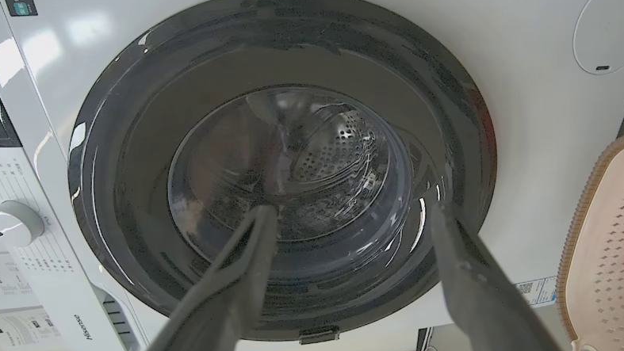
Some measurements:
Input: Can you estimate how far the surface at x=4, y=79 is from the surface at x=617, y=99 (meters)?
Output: approx 0.638 m
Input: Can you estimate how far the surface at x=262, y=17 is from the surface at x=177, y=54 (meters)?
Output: approx 0.080 m
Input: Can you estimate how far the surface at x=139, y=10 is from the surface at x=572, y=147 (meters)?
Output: approx 0.494 m
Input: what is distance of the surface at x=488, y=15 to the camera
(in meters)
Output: Roughly 0.357 m from the viewpoint.
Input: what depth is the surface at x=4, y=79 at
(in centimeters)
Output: Looks like 37.3 cm.
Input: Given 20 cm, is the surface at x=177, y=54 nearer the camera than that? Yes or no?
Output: No.
